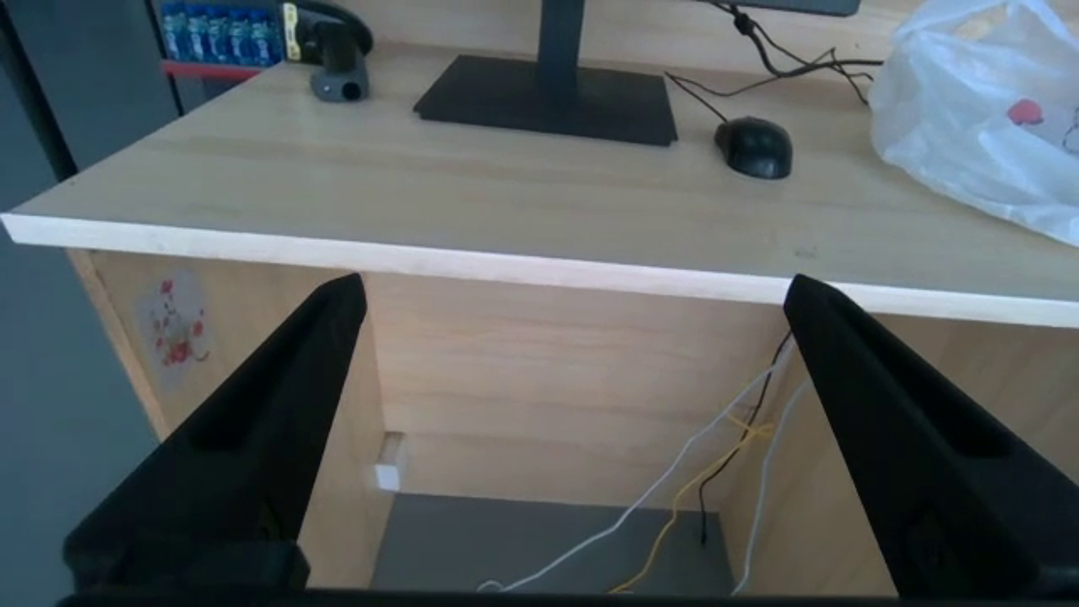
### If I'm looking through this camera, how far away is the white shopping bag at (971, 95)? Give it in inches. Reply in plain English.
The estimated depth of the white shopping bag at (971, 95) from the camera is 17.2 inches.

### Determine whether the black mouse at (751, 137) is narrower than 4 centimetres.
no

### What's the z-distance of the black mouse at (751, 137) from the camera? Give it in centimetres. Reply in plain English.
From where the picture was taken, the black mouse at (751, 137) is about 45.3 centimetres away.

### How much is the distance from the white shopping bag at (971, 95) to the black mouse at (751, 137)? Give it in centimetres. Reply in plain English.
The straight-line distance between the white shopping bag at (971, 95) and the black mouse at (751, 137) is 17.1 centimetres.

